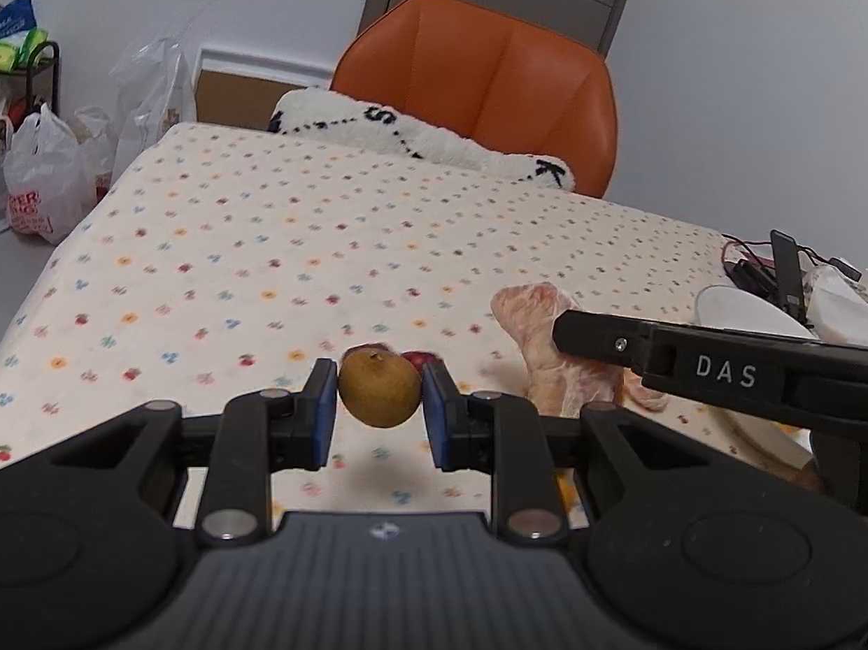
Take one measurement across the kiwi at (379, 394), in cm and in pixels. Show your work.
Physical size ~ 2.4 cm
Opposite edges: (379, 347), (379, 427)
Size in pixels = 427 - 347 = 80 px
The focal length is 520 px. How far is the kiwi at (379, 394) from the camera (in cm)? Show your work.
Depth = focal length * physical size / size in pixels = 520 * 2.4 / 80 = 15.6 cm
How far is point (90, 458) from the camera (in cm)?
7.7
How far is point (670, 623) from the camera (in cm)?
3.8
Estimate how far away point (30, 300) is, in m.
0.232
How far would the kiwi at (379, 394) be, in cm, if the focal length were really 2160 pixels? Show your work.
Depth = focal length * physical size / size in pixels = 2160 * 2.4 / 80 = 64.8 cm
